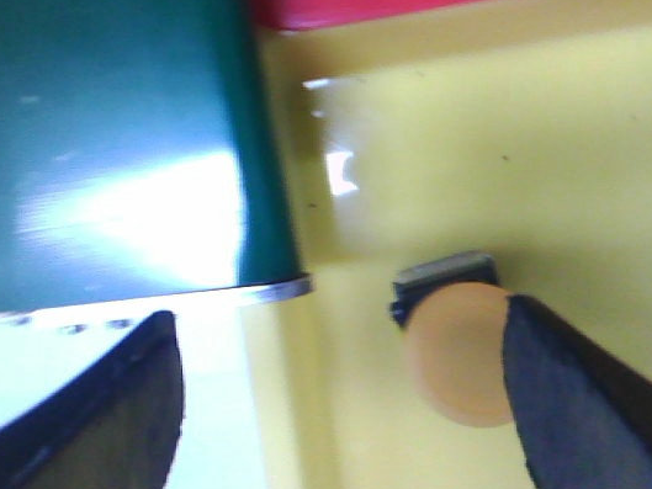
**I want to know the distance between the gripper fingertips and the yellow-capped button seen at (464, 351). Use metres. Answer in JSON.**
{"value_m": 0.054}

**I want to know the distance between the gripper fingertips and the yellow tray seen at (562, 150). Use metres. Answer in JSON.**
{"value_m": 0.150}

